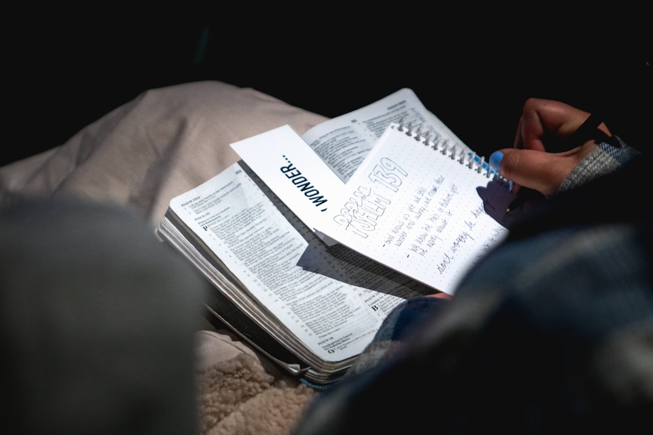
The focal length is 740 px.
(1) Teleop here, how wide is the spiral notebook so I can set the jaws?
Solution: 12.3 cm.
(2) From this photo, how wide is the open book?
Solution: 26.4 cm.
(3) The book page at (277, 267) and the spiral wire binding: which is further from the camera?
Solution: The spiral wire binding.
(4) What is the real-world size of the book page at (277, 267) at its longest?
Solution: 18.2 cm.
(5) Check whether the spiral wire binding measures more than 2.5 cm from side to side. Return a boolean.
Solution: False
